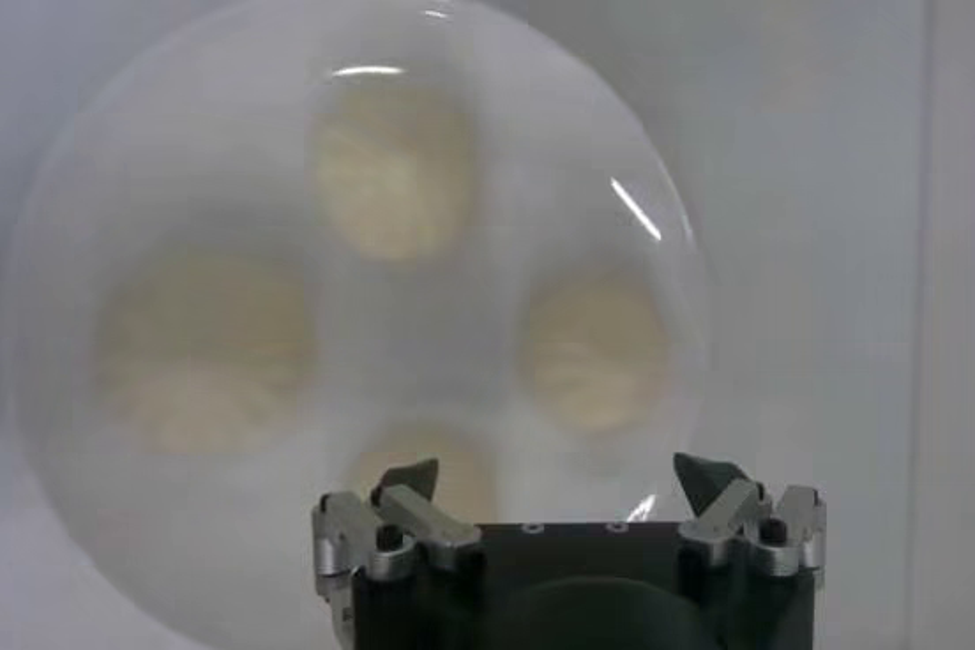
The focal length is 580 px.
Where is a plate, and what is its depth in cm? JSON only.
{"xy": [428, 292], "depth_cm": 28.6}
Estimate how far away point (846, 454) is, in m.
0.395
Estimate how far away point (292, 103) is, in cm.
25.4
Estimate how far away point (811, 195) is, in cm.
37.6
